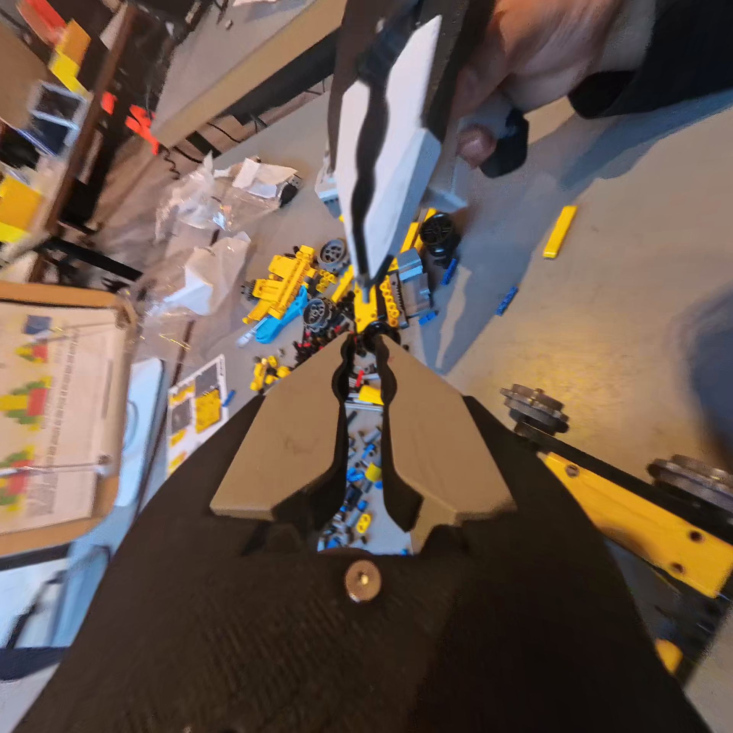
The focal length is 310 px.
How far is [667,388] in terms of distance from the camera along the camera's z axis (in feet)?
0.581

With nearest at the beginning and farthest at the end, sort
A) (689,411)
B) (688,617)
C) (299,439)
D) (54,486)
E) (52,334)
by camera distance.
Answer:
1. (299,439)
2. (688,617)
3. (689,411)
4. (54,486)
5. (52,334)

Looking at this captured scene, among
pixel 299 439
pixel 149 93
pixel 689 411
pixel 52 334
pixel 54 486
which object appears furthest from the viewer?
pixel 149 93

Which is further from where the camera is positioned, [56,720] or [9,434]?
[9,434]

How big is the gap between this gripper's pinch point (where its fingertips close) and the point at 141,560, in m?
0.116

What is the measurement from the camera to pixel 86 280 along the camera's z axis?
3118mm

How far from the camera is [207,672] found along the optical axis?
0.041 metres

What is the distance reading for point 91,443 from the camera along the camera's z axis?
14.29 inches

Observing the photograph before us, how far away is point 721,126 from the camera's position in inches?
7.58

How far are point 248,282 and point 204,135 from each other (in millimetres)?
2731

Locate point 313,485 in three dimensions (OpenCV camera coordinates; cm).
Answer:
(-1.2, 2.6, 6.9)

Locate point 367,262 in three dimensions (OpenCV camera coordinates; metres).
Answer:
(0.000, -0.054, 0.159)

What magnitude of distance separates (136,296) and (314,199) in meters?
0.248

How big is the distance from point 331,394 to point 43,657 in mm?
445

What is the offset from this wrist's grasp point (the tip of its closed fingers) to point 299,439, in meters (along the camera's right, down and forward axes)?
(-0.017, 0.034, -0.072)

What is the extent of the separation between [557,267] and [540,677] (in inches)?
9.62

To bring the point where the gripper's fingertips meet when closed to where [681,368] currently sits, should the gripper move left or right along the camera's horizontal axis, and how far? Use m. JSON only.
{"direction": "right", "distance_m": 0.181}

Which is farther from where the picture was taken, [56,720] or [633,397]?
[633,397]

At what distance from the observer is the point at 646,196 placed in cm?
20.5

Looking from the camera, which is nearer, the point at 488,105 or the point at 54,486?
the point at 488,105

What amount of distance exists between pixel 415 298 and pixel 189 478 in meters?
0.241

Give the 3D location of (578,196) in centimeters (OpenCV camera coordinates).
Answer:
(15.7, -12.6, 22.7)

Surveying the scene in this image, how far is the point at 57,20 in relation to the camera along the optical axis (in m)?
2.791

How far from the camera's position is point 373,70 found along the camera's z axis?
15.6 cm

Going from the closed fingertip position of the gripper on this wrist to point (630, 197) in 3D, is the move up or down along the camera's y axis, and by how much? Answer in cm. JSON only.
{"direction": "up", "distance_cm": 10.1}

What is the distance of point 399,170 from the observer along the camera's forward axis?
132 mm

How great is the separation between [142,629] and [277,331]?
33.6cm
